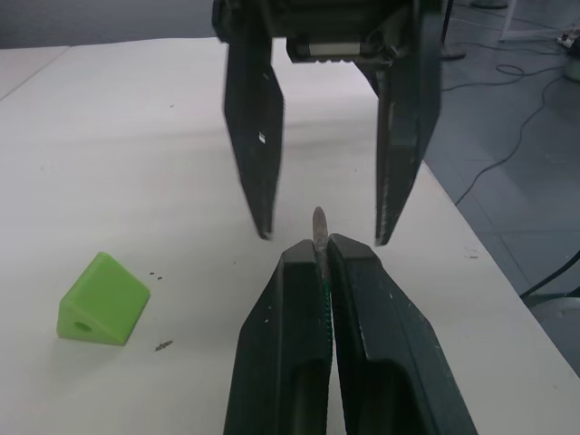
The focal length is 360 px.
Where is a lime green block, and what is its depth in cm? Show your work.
Pixel: (101, 307)
Edge pixels: (73, 286), (131, 332)
Apparent size = √((131 − 73)² + (332 − 286)²) = 74 px
True size ≈ 3.2 cm
Distance from the camera = focal length × true size ÷ apparent size = 360 × 3.2 ÷ 74 = 15.6 cm
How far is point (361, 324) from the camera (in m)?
0.06
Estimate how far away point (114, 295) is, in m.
0.15
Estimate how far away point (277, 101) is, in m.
0.13
